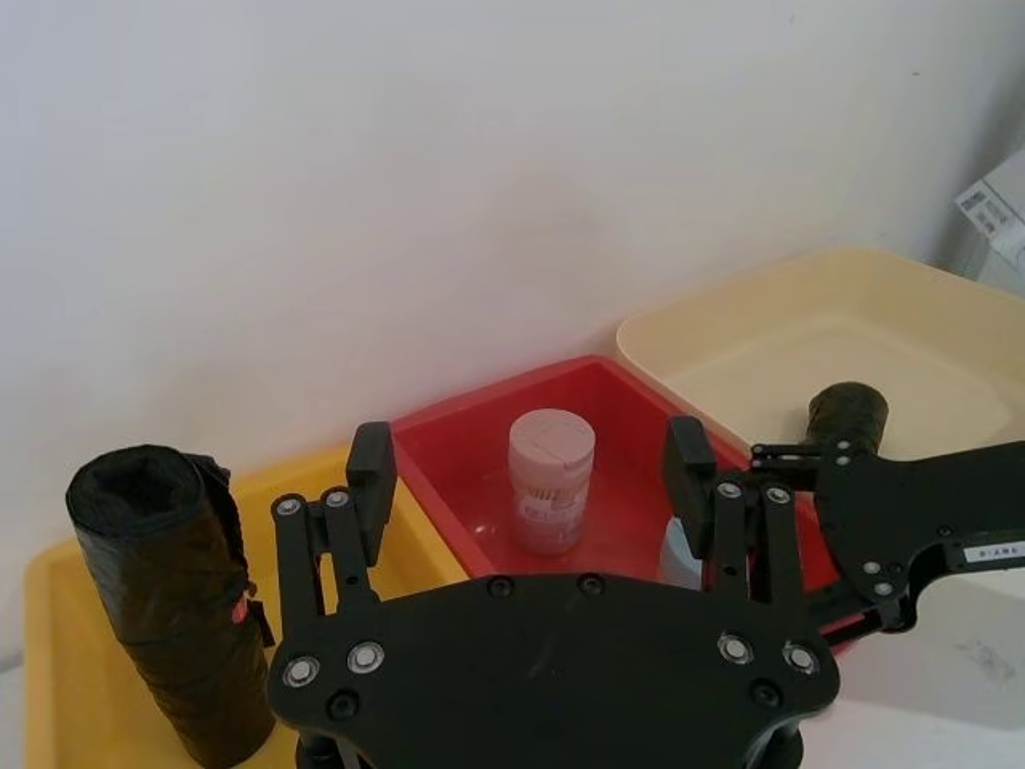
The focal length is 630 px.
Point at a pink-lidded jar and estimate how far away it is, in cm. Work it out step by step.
Pixel: (550, 439)
Endpoints: (552, 409), (552, 553)
Size in the image = 553 - 409 = 144 px
Physical size ≈ 8.9 cm
Depth = focal length × physical size / size in the image = 630 × 8.9 / 144 = 38.9 cm
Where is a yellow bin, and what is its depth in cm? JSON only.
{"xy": [90, 712], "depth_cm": 27.4}
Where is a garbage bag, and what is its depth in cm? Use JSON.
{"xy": [154, 513], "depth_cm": 20.8}
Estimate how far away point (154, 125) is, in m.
0.256
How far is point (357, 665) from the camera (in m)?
0.105
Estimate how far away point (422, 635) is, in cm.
10.9
